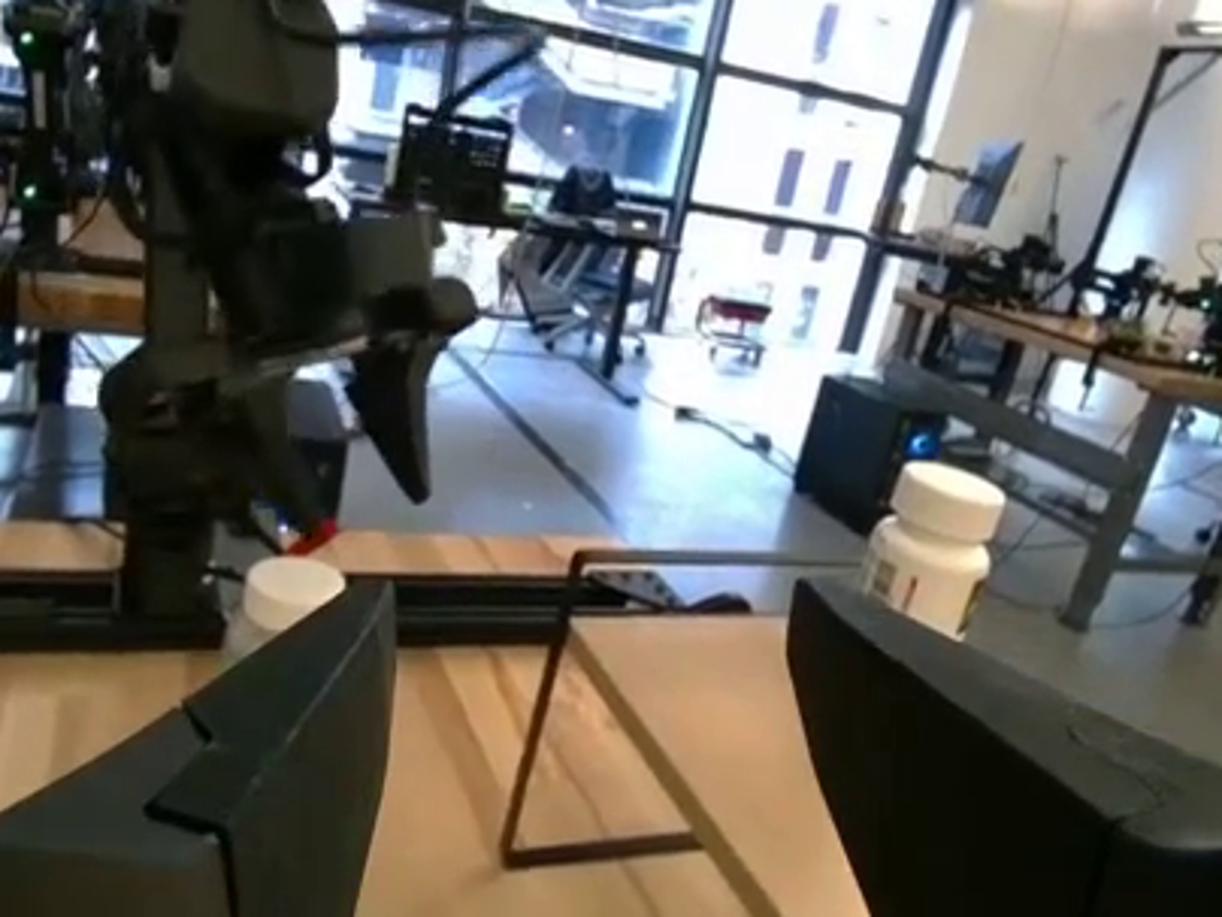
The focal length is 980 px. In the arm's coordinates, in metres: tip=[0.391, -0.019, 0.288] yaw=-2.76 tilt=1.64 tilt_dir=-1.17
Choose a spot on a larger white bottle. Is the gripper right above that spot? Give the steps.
Larger white bottle: pixel (939, 543)
Spot straight below the gripper: below the picture
Gap right in the picture ~ 0.175 m
Gap up in the picture ~ 0.279 m
Picture right, in the arm's axes = (cos(yaw), sin(yaw)) = (cos(-2.76), sin(-2.76)) = (-0.928, -0.372)
Picture up, in the arm's axes = (-sin(yaw), cos(yaw)) = (0.372, -0.928)
Move = gap right * picture right + gap up * picture up = 0.175 * (-0.928, -0.372) + 0.279 * (0.372, -0.928) = (-0.059, -0.324) m
Goal = tip + move = (0.391, -0.019) + (-0.059, -0.324) = (0.332, -0.343) m
Distance to move = sqrt((-0.059)**2 + (-0.324)**2) = 0.329 m
Lined up (within 0.02 m)? 0.329 >= 0.02, so no
